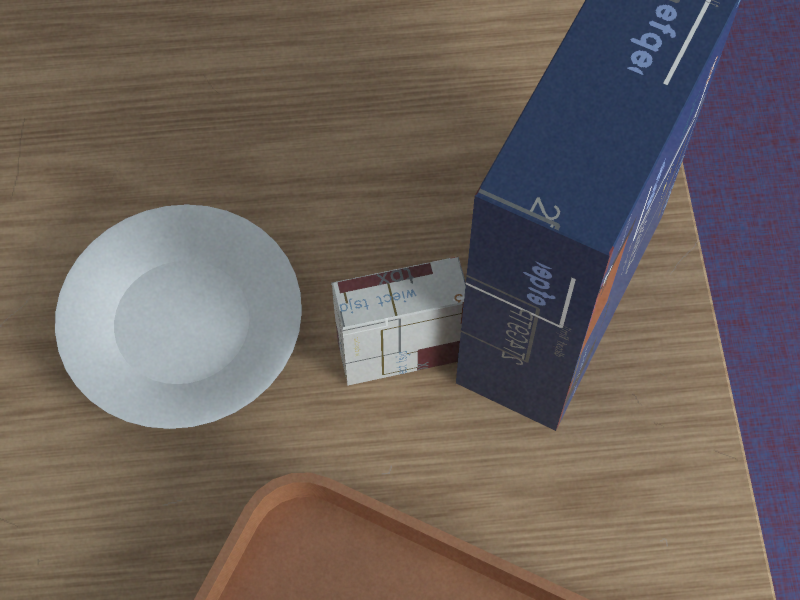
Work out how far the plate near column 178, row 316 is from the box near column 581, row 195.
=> Approximately 30.1 centimetres.
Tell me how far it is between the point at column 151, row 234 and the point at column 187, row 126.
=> Approximately 8.5 centimetres.
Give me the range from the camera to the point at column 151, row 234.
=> Approximately 80.7 centimetres.
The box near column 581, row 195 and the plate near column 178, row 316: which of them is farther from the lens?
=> The plate.
